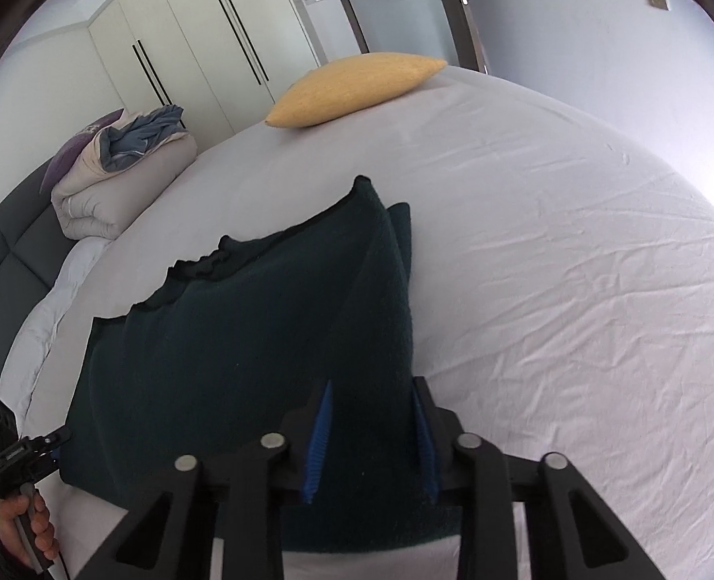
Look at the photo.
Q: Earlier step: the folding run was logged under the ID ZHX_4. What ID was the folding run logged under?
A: The folding run was logged under ZHX_4.
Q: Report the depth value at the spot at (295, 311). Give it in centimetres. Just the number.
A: 20.5
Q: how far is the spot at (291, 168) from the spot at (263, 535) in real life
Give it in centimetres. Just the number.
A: 48.7
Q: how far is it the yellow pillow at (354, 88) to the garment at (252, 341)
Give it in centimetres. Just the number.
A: 56.9
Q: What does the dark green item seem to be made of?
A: Fabric
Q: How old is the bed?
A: Can't tell from the photo.
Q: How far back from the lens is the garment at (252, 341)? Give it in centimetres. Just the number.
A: 20.0
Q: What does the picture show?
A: A gripper is held over a dark green cloth lying on a bed, with a pillow and folded bedding further back.
